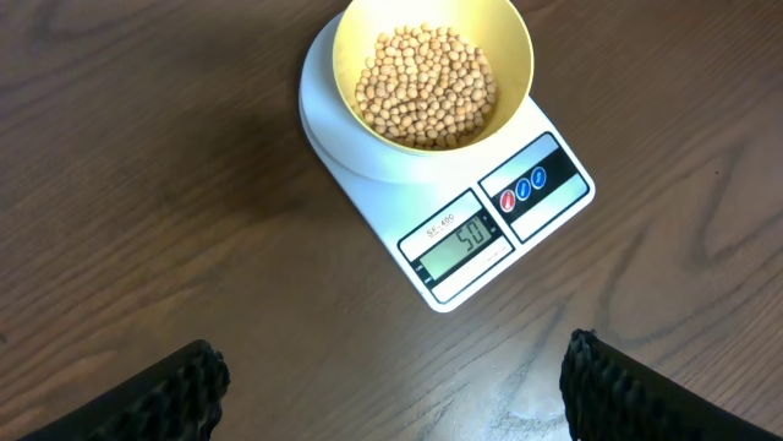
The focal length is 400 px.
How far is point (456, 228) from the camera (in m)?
0.28
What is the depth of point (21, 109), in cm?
31.4
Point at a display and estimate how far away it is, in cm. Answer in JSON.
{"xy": [463, 243], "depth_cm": 28.2}
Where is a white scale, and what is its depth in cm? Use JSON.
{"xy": [460, 210], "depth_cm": 28.3}
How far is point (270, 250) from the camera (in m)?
0.30
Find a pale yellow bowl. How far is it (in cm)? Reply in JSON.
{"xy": [487, 26], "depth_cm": 25.9}
